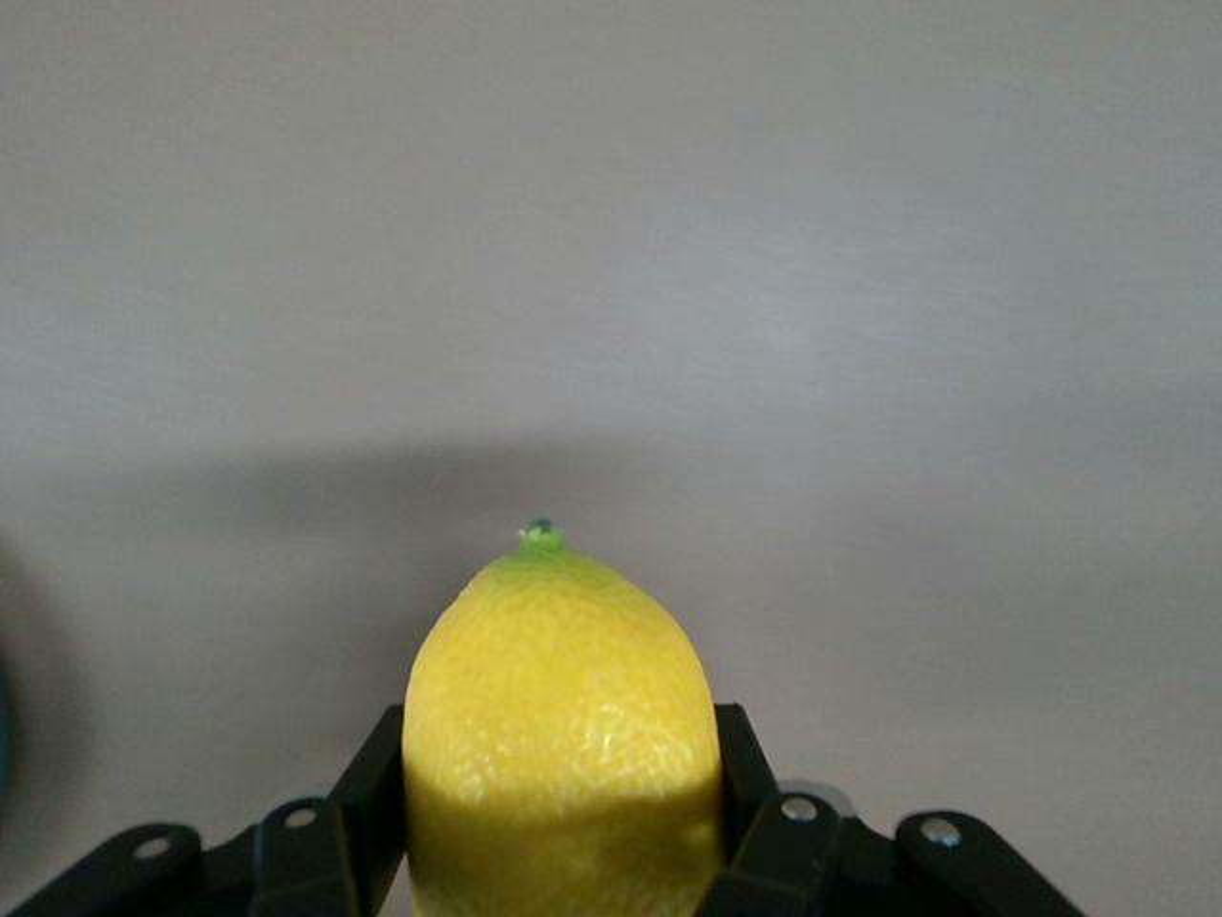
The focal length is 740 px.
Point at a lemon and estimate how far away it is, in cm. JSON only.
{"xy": [562, 755], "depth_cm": 12.3}
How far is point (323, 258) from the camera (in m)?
0.277
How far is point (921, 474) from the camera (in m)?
0.284
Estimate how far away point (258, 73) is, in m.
0.271
